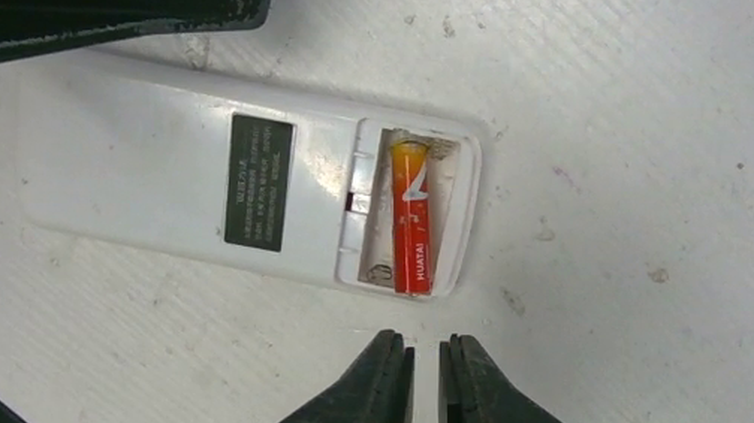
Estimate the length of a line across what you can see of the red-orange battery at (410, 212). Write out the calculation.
Physical span ≈ 4.4 cm
Edge pixels: (408, 140), (413, 294)
Apparent span = √((413 - 408)² + (294 - 140)²) = 154 px
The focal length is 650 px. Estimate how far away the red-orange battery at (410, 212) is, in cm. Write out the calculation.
Depth = focal length · physical span / apparent span = 650 · 4.4 / 154 = 18.6 cm
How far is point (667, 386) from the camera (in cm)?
20.7
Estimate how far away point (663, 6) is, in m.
0.18
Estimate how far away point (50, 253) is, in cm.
21.3
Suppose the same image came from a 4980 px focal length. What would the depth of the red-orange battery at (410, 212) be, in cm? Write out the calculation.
Depth = focal length · physical span / apparent span = 4980 · 4.4 / 154 = 142.3 cm
